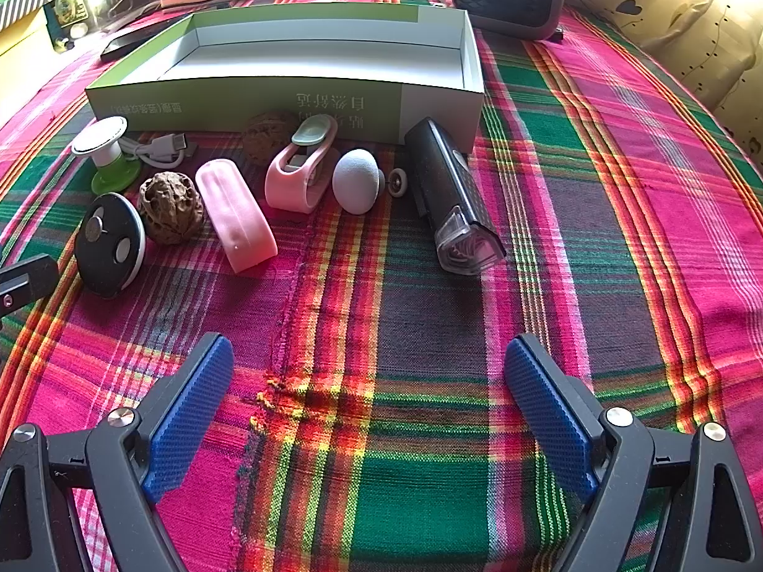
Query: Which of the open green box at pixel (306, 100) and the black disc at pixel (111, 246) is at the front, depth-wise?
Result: the black disc
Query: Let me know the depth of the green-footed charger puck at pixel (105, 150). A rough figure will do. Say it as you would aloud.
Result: one hundred fifty-seven millimetres
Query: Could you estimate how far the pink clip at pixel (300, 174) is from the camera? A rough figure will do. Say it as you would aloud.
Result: one hundred forty-seven millimetres
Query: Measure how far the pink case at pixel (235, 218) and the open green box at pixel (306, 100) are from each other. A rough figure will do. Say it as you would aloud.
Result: seventy-six millimetres
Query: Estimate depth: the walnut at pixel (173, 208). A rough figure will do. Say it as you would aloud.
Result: one hundred thirty-four millimetres
